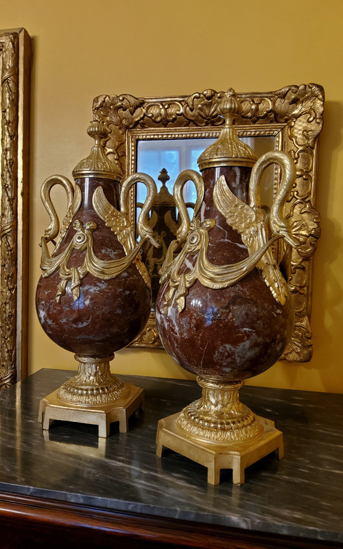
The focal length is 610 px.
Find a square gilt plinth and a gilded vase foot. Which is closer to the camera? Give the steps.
Square gilt plinth: at (92, 411), depth ≈ 92.8 cm
Gilded vase foot: at (219, 451), depth ≈ 81.0 cm
Comparison: 81.0 < 92.8
Closer: gilded vase foot
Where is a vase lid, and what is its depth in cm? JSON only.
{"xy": [228, 139], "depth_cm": 86.5}
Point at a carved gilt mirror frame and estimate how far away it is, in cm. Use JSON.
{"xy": [253, 121], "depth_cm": 112.3}
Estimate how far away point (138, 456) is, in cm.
87.1
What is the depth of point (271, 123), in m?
1.121
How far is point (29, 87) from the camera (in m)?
1.244
